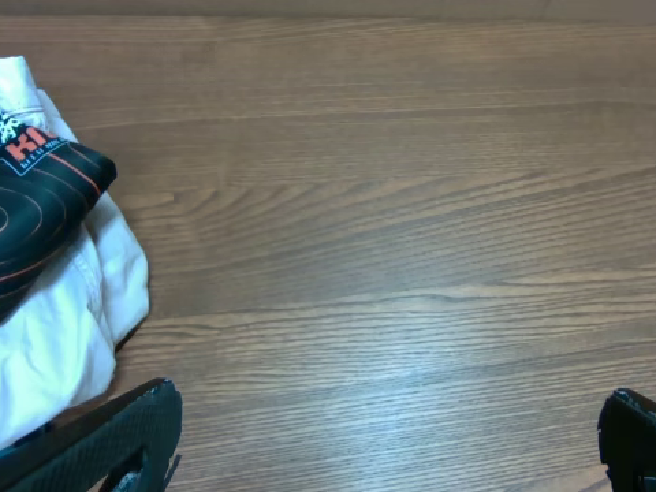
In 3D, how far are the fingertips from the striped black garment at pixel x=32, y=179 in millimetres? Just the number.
302

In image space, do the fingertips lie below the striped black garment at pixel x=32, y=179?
yes

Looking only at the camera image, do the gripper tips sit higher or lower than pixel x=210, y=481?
higher

